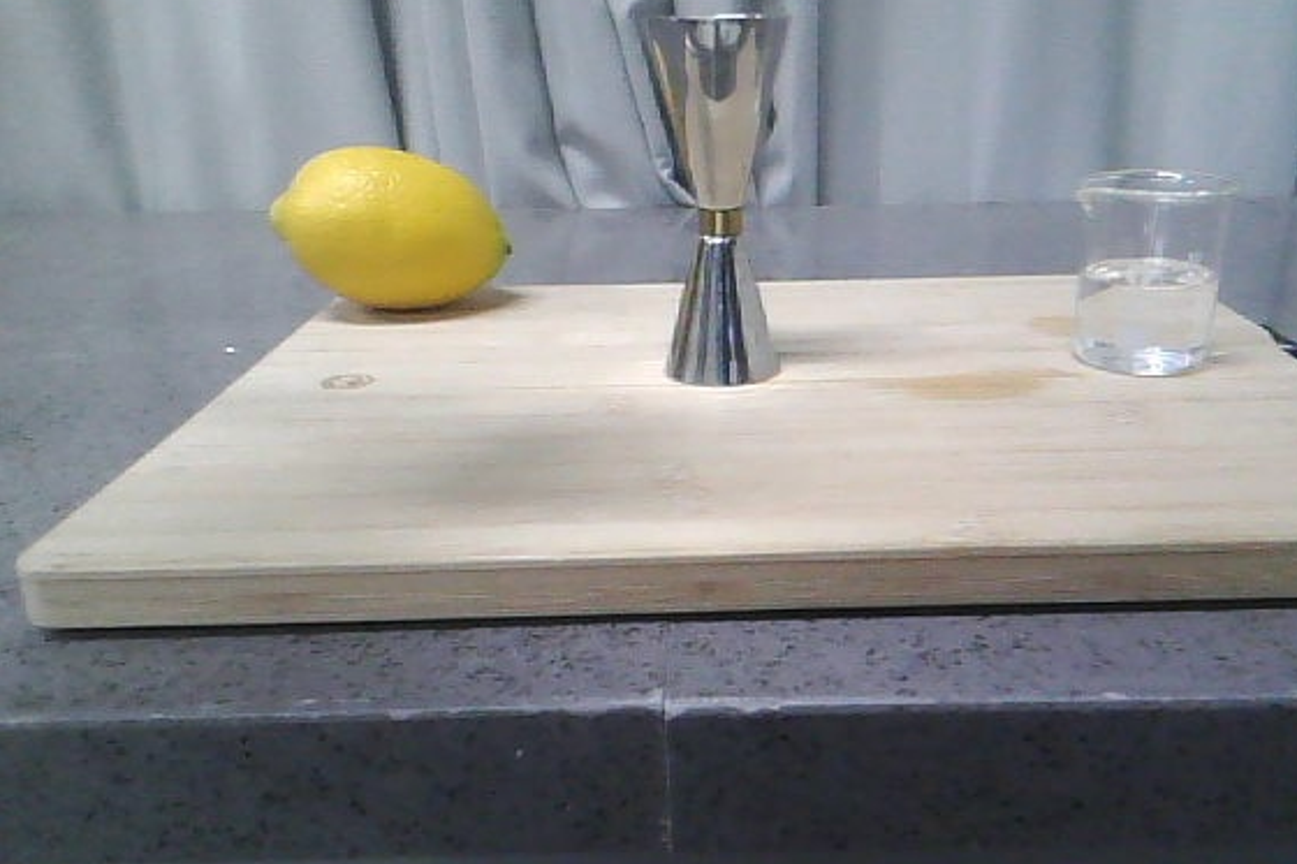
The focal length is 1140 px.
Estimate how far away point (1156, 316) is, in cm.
37.3
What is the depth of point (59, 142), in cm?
79.4
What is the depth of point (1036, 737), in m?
0.245
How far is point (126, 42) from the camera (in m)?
0.800
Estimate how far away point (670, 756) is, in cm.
24.8
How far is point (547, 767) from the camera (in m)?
0.249
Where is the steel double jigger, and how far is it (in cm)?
(721, 66), 34.8 cm
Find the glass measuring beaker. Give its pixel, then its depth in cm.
(1140, 311), 37.3 cm
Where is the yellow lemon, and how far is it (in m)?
(385, 228), 0.437 m
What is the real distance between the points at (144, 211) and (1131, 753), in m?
0.812
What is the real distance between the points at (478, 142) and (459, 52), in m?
0.059
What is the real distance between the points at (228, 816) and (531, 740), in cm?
7.0
